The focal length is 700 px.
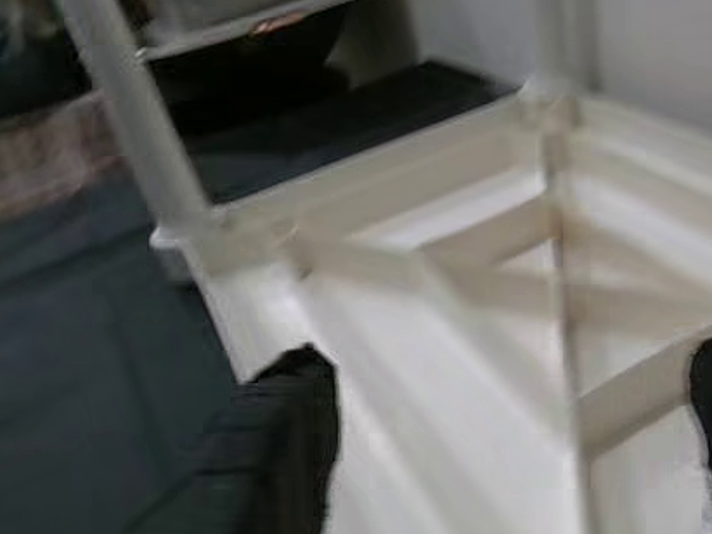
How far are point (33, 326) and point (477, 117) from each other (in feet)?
1.20

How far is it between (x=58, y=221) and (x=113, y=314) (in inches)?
8.02

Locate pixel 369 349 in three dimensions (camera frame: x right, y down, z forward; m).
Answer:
(0.007, 0.044, 0.370)

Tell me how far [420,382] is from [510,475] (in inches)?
2.92

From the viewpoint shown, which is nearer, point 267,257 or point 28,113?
point 267,257

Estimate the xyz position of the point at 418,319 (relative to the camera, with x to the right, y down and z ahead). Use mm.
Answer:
(34, 29, 381)

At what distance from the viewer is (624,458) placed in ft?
0.91

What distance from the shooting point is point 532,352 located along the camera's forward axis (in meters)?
0.34

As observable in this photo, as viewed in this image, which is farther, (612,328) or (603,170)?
(603,170)

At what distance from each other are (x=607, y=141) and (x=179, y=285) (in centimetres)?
32.5

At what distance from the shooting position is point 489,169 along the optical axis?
51.9cm

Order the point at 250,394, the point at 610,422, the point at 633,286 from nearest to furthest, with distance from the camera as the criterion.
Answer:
the point at 250,394, the point at 610,422, the point at 633,286

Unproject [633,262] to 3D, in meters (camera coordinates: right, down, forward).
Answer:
(0.154, -0.002, 0.375)

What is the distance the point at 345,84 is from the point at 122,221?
42.8cm

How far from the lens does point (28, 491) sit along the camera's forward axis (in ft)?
1.24

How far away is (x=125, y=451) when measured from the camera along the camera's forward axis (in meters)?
0.38

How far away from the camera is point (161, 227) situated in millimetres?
516

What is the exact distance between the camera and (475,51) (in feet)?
2.41

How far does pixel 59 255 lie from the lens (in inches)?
23.66

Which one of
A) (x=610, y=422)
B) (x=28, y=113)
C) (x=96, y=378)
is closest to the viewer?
(x=610, y=422)

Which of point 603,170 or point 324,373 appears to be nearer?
point 324,373

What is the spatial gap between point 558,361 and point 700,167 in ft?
0.64

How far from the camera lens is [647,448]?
0.28 meters
